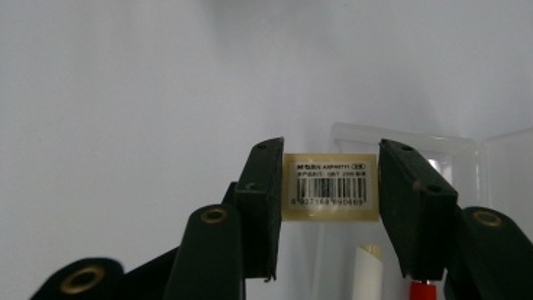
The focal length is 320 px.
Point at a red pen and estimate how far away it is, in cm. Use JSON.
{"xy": [426, 296], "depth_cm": 13.8}
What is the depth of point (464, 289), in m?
0.063
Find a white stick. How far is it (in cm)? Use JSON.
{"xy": [370, 277], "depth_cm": 14.2}
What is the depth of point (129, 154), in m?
0.167
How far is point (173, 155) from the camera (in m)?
0.167
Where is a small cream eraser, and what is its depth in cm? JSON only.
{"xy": [329, 187], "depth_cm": 8.6}
